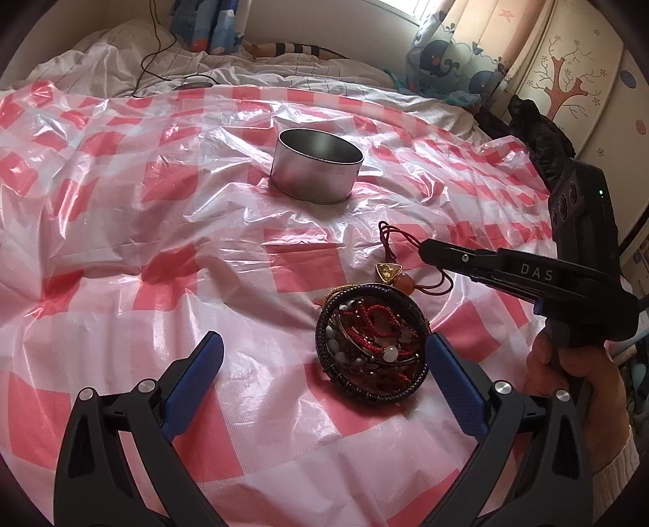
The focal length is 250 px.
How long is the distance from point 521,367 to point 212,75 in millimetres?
797

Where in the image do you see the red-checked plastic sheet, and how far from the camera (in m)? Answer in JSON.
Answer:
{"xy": [162, 251], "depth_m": 0.164}

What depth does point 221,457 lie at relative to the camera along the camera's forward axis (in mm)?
79

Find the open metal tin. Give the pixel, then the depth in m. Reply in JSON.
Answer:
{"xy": [316, 170], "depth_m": 0.229}

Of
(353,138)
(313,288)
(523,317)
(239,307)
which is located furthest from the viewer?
(353,138)

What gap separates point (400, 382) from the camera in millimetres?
140

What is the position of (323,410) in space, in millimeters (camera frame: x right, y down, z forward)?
(0, 81, 122)

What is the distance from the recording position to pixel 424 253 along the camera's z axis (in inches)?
7.11

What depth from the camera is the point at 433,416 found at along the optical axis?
5.13 inches

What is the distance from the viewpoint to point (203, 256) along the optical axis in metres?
0.161

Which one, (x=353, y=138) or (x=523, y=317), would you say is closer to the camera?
(x=523, y=317)

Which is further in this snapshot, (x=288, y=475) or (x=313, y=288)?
(x=313, y=288)

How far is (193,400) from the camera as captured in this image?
0.075 m

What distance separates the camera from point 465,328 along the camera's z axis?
0.187 meters

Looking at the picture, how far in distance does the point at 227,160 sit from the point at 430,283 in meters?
0.242

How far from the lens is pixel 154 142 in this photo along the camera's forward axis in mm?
224

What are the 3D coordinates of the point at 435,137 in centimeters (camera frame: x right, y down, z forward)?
(31.7, -35.6, 58.6)

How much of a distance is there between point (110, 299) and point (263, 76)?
2.215ft

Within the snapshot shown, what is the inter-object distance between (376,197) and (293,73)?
0.603m
